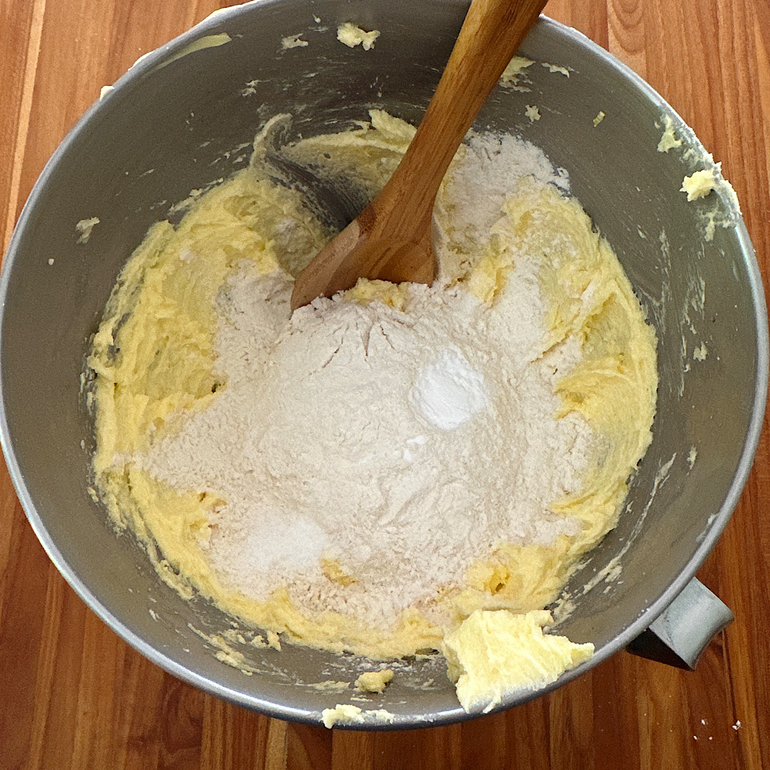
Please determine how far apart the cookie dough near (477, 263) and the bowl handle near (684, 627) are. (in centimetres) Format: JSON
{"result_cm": 13.4}
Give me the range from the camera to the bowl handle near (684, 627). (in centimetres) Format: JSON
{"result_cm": 31.3}
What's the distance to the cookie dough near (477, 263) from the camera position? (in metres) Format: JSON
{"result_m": 0.376}
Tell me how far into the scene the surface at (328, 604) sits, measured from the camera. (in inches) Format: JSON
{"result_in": 13.7}
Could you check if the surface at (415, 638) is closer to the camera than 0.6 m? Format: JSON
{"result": true}
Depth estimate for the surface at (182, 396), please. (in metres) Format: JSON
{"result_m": 0.364}
